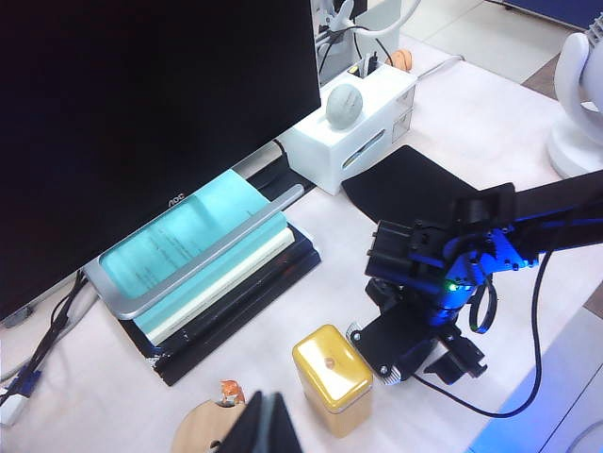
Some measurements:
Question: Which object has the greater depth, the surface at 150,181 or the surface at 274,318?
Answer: The surface at 274,318, by depth.

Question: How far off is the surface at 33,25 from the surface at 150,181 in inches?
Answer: The distance is about 8.0 in.

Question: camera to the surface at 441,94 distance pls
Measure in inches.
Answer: The camera is 36.6 in from the surface at 441,94.

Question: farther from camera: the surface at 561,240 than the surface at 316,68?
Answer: No.

